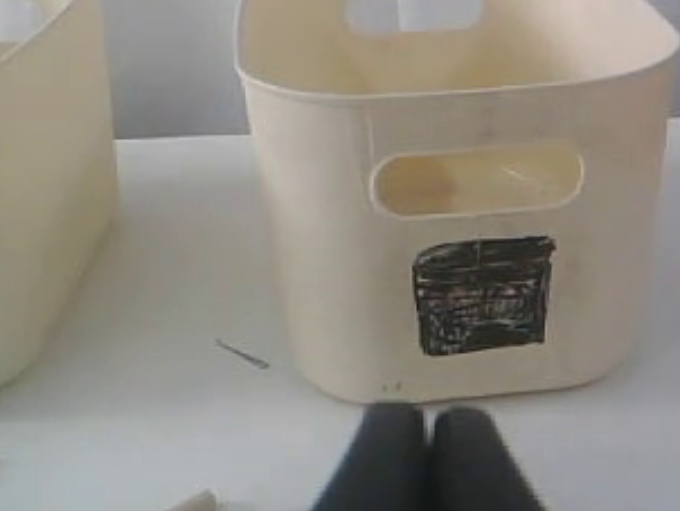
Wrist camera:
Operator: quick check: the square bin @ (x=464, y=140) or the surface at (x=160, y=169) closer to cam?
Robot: square bin @ (x=464, y=140)
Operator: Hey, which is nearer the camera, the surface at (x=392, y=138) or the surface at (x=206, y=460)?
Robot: surface at (x=392, y=138)
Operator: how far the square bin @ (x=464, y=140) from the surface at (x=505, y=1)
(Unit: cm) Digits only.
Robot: 26.5
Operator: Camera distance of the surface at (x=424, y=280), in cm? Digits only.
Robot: 41.2
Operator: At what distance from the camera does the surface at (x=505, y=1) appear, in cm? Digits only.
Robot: 61.5
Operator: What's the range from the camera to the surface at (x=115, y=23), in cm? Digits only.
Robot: 77.8
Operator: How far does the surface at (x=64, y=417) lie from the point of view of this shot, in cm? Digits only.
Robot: 47.9
